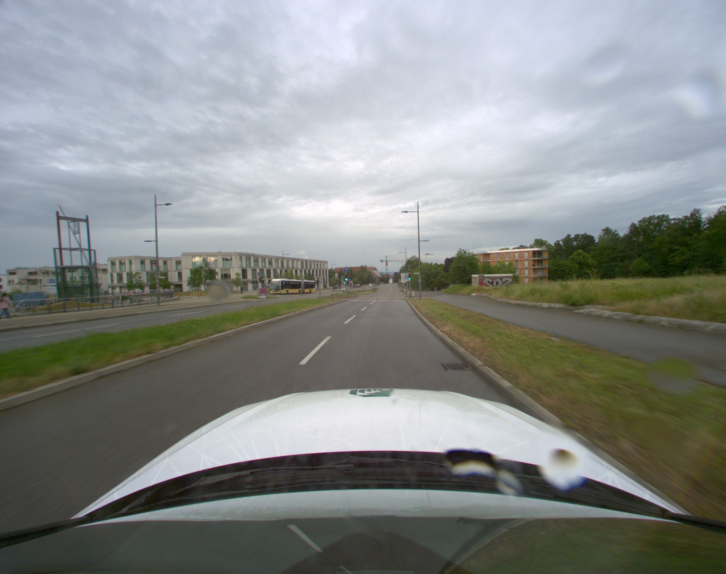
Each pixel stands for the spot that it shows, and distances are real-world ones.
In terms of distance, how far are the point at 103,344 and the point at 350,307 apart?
13.8 m

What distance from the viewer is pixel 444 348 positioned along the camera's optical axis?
21.4ft

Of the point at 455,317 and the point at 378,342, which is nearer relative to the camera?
the point at 378,342

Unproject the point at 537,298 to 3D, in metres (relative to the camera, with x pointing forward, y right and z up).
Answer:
(15.13, 9.43, -0.70)

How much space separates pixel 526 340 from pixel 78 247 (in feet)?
162

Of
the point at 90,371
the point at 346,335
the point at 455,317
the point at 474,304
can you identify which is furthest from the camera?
the point at 474,304

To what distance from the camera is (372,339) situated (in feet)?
25.2

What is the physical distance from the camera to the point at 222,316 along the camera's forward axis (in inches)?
499

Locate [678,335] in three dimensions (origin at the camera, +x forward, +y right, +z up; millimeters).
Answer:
(6165, 7041, -1113)

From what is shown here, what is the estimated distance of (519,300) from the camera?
16866mm

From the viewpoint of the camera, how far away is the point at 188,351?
6377 mm

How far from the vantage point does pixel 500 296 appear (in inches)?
814

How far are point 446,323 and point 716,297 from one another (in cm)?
694

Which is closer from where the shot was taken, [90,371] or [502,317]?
[90,371]

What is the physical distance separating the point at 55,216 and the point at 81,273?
24.3 ft

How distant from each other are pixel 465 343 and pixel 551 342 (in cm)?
181

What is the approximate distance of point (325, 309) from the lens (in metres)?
17.6

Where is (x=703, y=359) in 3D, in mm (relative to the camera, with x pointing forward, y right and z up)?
(4418, 5451, -1193)

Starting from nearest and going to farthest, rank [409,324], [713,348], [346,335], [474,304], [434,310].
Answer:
1. [713,348]
2. [346,335]
3. [409,324]
4. [434,310]
5. [474,304]

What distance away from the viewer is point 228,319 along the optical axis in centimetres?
1149

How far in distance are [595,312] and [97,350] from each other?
15.1m

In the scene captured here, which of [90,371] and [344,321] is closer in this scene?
[90,371]

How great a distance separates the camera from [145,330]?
7546mm
